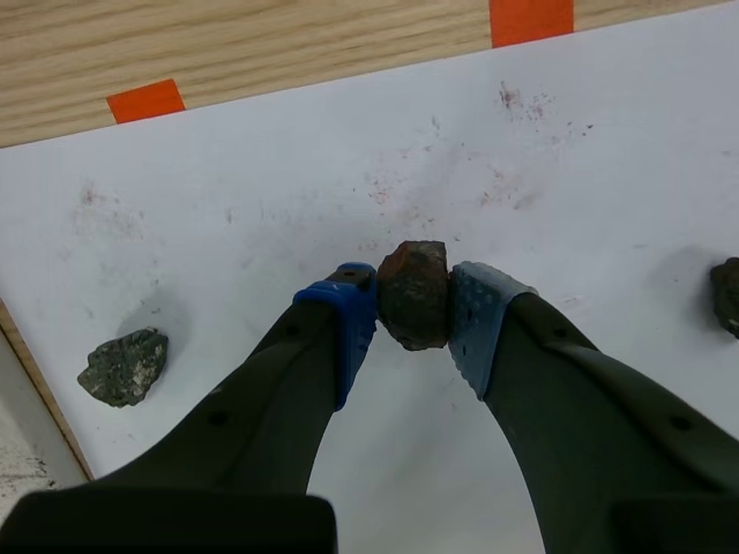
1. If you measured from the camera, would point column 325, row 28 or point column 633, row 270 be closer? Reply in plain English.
Between point column 325, row 28 and point column 633, row 270, the one more in the foreground is point column 325, row 28.
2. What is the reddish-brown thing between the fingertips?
It is a small, rough piece of rock held by the gripper.
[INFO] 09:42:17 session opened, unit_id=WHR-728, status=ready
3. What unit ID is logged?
The logged unit ID is WHR-728.
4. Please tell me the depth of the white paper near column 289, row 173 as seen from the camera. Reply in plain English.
The white paper near column 289, row 173 sits 12.8 centimeters from the camera.
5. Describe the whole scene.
A black gripper with blue-covered fingertips holds a reddish-brown rock above a sheet of white paper. Two other dark rocks lie on the paper, one on the left and one at the right edge, and reddish dust is scattered about. The paper lies on a light wooden surface with two orange-red strips along its top edge.
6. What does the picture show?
A gripper is holding a small rock over dusty white paper, with two more rocks nearby.
